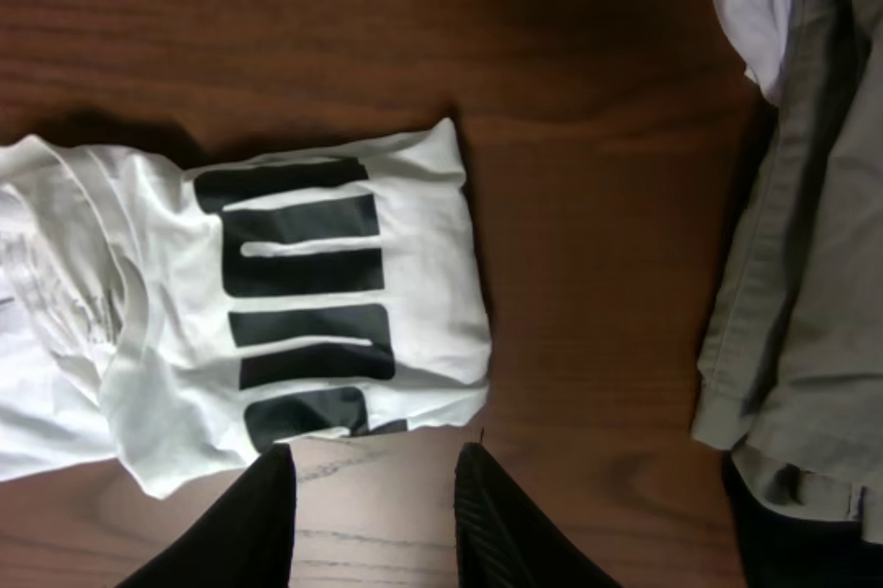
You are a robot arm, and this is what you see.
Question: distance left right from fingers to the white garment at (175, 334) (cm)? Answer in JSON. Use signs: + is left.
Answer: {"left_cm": 10.9}

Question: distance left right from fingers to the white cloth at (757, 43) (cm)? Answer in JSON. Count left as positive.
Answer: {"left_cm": -19.8}

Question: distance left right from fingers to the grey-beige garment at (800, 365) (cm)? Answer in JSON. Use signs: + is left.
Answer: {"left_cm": -21.2}

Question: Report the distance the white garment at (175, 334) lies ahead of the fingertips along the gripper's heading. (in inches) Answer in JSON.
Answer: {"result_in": 7.0}

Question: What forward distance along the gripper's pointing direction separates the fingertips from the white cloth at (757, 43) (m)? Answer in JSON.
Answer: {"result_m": 0.233}

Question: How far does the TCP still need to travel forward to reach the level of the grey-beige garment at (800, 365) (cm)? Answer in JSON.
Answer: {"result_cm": 15.5}

